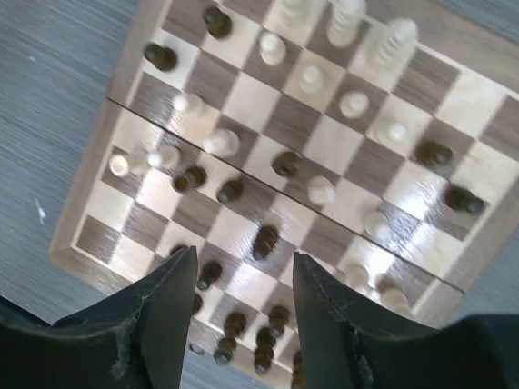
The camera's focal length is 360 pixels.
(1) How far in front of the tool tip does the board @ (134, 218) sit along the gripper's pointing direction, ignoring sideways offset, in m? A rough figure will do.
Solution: 0.09 metres
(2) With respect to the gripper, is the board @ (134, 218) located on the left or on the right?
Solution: left
